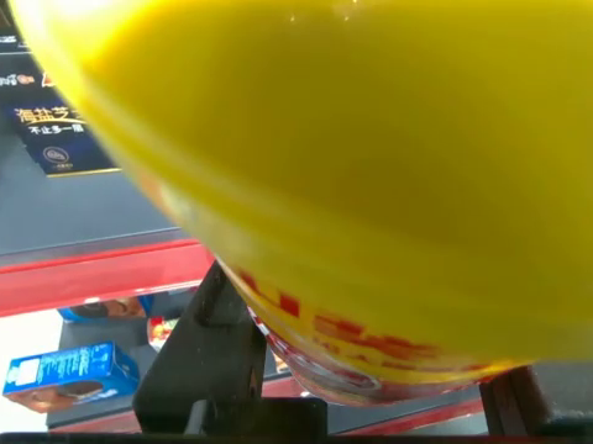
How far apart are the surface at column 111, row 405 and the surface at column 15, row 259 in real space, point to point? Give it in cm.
~41.0 centimetres.
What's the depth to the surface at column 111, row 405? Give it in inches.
~23.8 inches.
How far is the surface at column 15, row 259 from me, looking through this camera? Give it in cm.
~28.3 centimetres.
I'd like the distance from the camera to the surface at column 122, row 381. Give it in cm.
~58.4 centimetres.
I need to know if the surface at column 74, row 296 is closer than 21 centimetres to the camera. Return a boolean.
False
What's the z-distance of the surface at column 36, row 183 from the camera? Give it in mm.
~321 millimetres.
